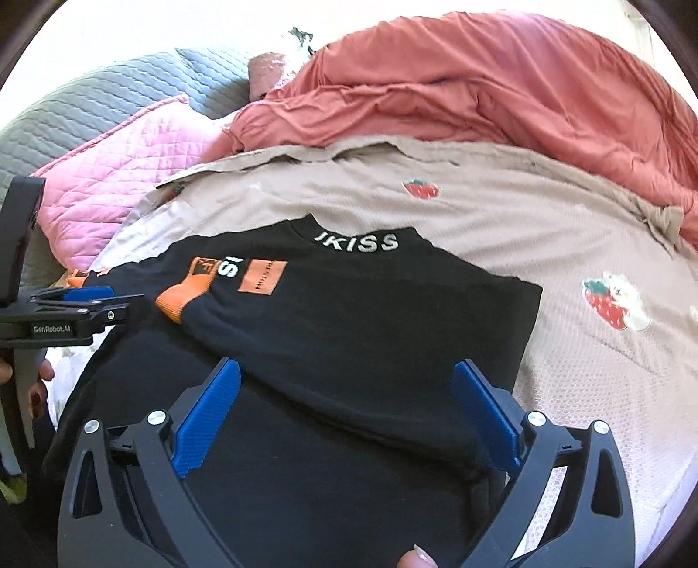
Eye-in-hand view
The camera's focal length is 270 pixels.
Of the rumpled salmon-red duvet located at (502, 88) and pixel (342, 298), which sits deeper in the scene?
the rumpled salmon-red duvet located at (502, 88)
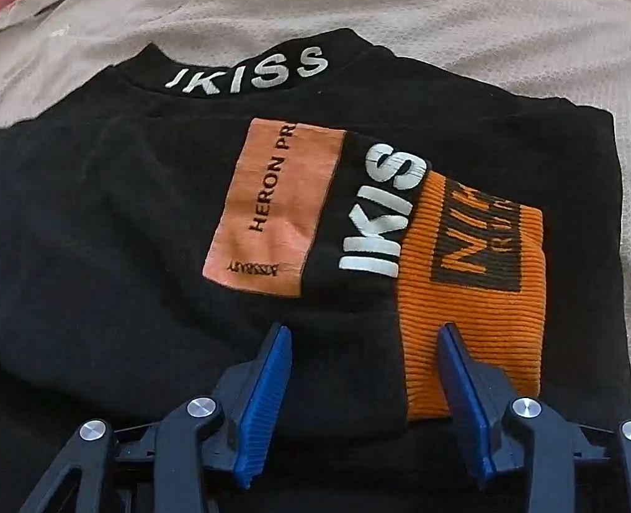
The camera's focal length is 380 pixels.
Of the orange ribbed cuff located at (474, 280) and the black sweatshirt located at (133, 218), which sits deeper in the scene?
the black sweatshirt
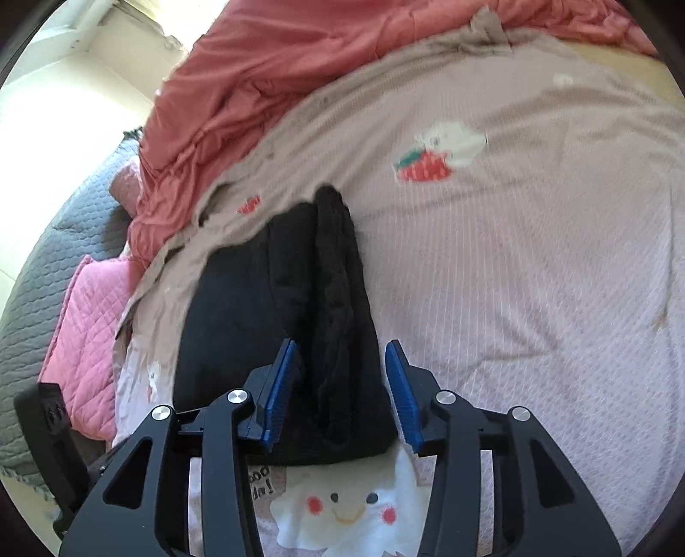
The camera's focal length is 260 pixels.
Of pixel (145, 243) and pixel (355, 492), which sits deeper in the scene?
pixel (145, 243)
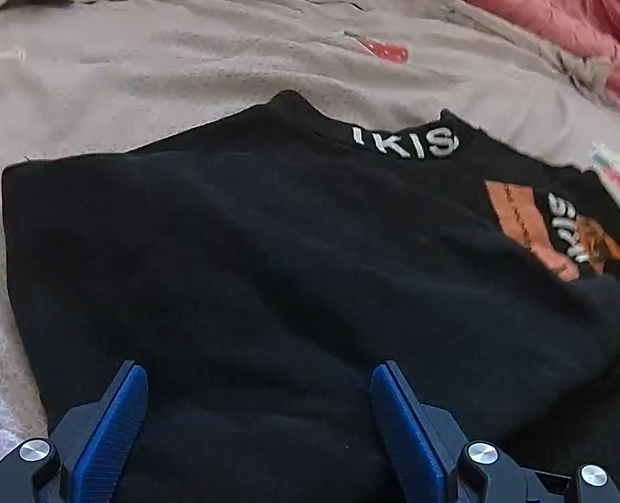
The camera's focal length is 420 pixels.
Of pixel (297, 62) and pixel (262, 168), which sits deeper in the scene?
pixel (297, 62)
